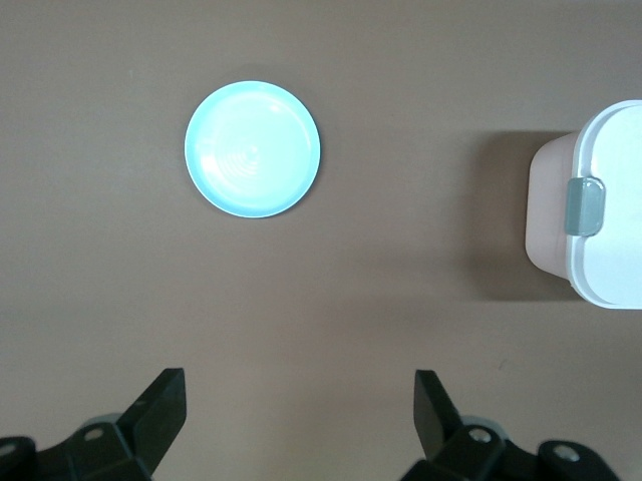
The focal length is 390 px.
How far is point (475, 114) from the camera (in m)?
0.56
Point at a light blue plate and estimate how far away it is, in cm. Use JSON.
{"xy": [253, 145], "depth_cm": 54.5}
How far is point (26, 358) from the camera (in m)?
0.56
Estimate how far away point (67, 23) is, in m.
0.52
